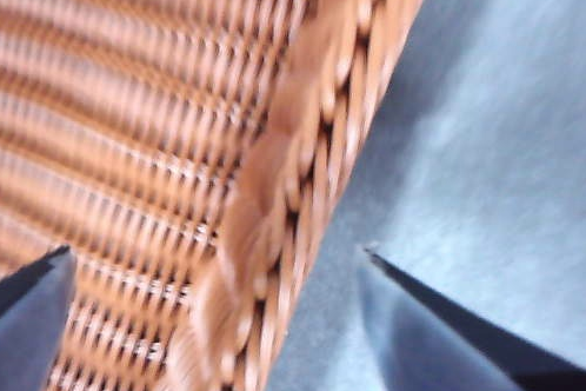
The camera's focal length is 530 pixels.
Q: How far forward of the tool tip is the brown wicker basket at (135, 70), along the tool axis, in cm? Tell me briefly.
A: 7.9 cm ahead.
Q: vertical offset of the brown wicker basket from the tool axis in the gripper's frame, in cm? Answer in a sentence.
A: I'd say 3.2 cm up.
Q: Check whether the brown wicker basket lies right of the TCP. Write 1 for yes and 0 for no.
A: 0
